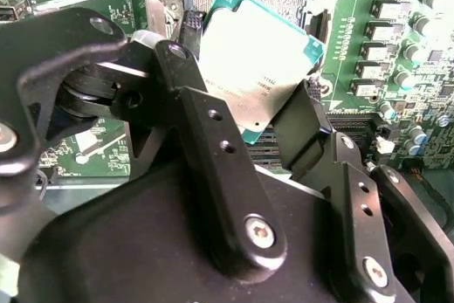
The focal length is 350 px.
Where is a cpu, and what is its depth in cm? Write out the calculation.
Pixel: (251, 66)
Edges: (202, 37), (289, 95)
Size in the image = sqrt((289 - 202)**2 + (95 - 37)**2) = 105 px
Physical size ~ 4.5 cm
Depth = focal length * physical size / size in the image = 350 * 4.5 / 105 = 15.0 cm
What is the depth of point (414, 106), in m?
0.209
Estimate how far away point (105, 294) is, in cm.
5.5
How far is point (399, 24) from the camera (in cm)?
17.4
